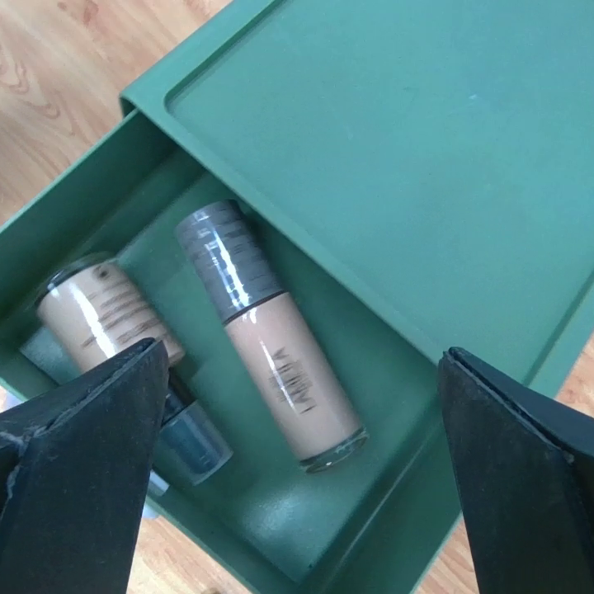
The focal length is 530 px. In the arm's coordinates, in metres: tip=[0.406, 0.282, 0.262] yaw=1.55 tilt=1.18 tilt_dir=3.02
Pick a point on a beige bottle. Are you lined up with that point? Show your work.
Beige bottle: pixel (267, 328)
Where the gripper would land, going straight down: (263, 385)
Error right in the picture ≈ 0.001 m
Error up in the picture ≈ 0.022 m
Picture right, in the arm's axes = (cos(yaw), sin(yaw)) = (cos(1.55), sin(1.55)) = (0.021, 1.000)
Picture up, in the arm's axes = (-sin(yaw), cos(yaw)) = (-1.000, 0.021)
Move = error right × picture right + error up × picture up = 0.001 × (0.021, 1.000) + 0.022 × (-1.000, 0.021) = (-0.022, 0.001) m
Goal = tip + move = (0.406, 0.282) + (-0.022, 0.001) = (0.384, 0.283) m
Length of the move = √((-0.022)² + 0.001²) = 0.022 m
Lined up (within 0.02 m)? 0.022 ≥ 0.02, so no
